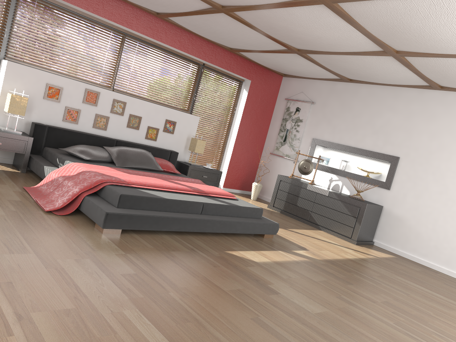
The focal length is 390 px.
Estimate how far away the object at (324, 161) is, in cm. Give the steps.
Edge pixels: (319, 155), (330, 158)
Real span ≈ 19.0 cm
Apparent span = √((330 − 319)² + (158 − 155)²) = 11 px
Distance = focal length × real span / apparent span = 390 × 19.0 / 11 = 673.6 cm
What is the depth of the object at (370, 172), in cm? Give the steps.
Edge pixels: (357, 167), (381, 173)
Real span ≈ 40.0 cm
Apparent span = √((381 − 357)² + (173 − 167)²) = 25 px
Distance = focal length × real span / apparent span = 390 × 40.0 / 25 = 624.0 cm
